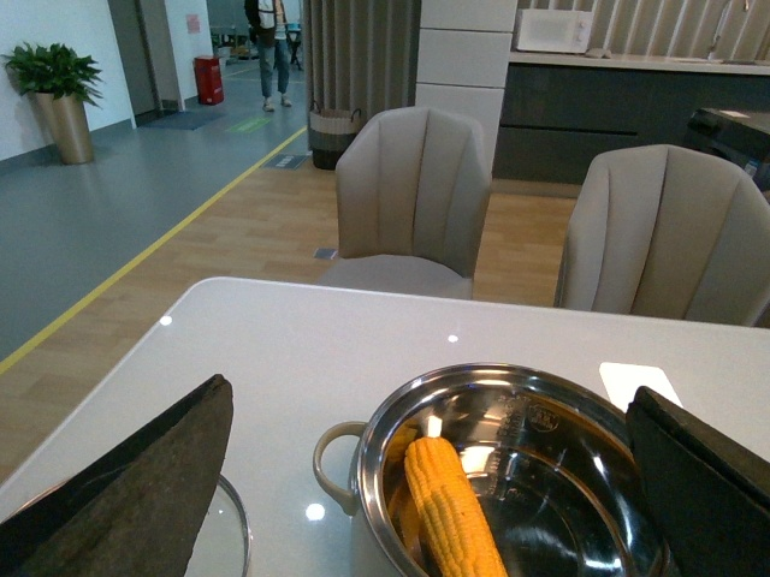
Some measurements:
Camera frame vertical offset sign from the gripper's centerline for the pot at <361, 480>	down
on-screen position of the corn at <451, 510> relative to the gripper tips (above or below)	below
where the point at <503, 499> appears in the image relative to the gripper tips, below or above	below
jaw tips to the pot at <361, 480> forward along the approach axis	156 mm
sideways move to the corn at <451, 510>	right: 42 mm
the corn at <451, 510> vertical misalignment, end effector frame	down: 248 mm
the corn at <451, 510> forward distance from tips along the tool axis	152 mm
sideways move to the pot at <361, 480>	left: 25 mm
